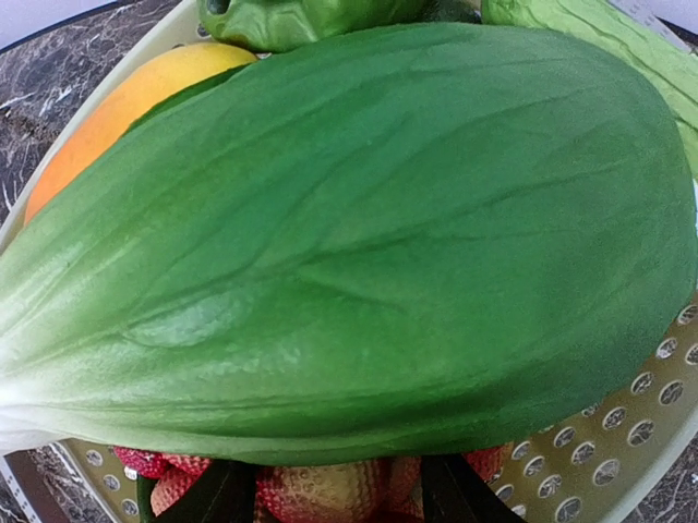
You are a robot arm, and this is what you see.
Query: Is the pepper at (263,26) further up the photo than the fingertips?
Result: Yes.
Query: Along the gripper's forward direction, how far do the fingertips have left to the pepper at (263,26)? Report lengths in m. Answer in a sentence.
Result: The forward distance from the fingertips along the gripper's axis to the pepper at (263,26) is 0.049m.
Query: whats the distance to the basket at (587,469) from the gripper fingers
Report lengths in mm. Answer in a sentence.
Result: The gap from the gripper tips to the basket at (587,469) is around 76mm.
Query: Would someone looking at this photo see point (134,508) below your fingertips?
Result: Yes.
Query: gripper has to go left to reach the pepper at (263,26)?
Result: Yes
